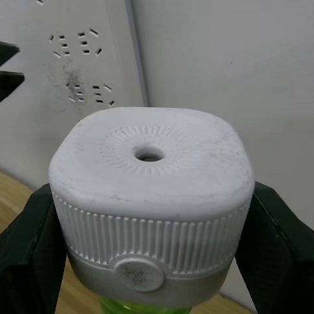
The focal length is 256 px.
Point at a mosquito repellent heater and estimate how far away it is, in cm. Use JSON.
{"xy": [151, 196], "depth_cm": 5.8}
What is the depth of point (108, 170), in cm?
6.7
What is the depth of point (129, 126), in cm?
8.9
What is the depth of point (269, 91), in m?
0.16
